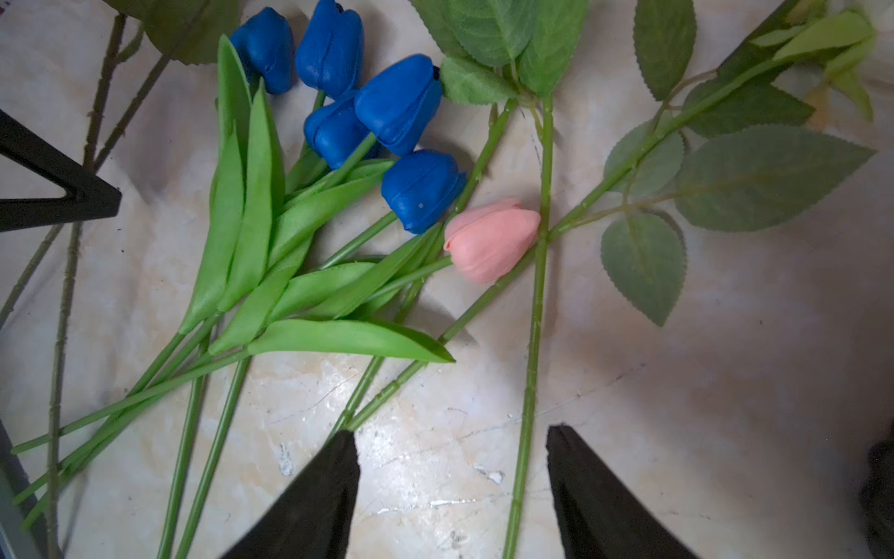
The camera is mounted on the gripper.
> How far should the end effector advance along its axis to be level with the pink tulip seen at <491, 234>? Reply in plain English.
The forward distance from the fingertips along the gripper's axis to the pink tulip seen at <491, 234> is 0.069 meters.
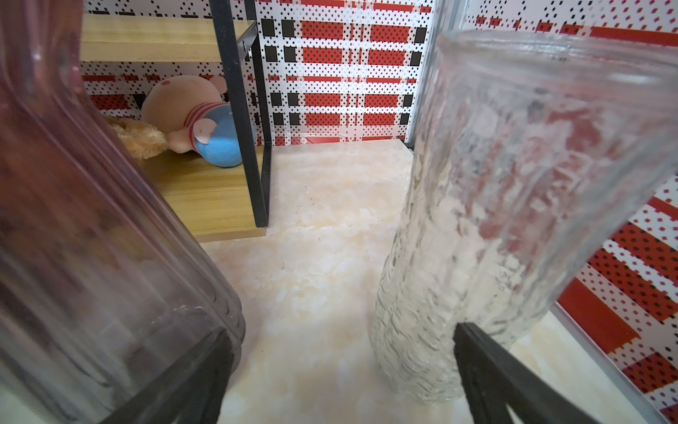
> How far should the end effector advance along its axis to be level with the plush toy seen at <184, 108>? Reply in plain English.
The forward distance from the fingertips along the gripper's axis to the plush toy seen at <184, 108> is 0.280 meters.
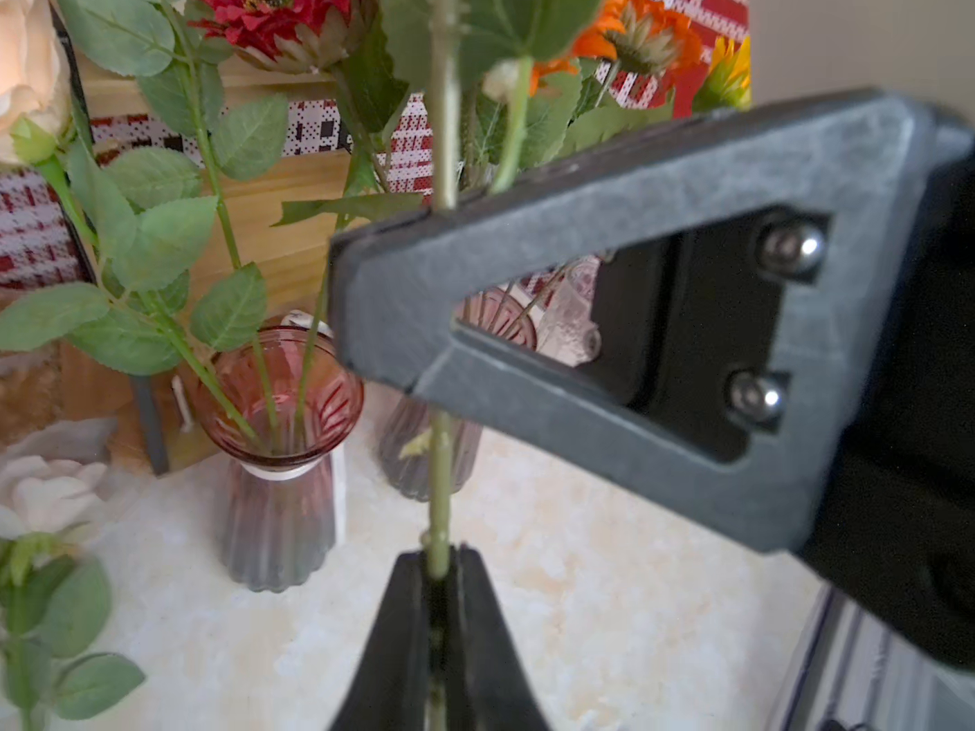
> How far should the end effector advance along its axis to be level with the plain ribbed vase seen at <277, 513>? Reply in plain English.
The forward distance from the fingertips along the gripper's axis to the plain ribbed vase seen at <277, 513> is 0.170 meters.
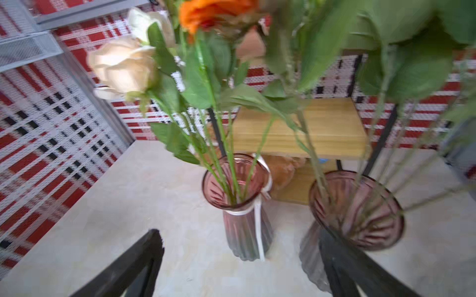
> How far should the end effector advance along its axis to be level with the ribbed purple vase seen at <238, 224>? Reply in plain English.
The forward distance from the fingertips along the gripper's axis to the ribbed purple vase seen at <238, 224> is 0.137 meters.
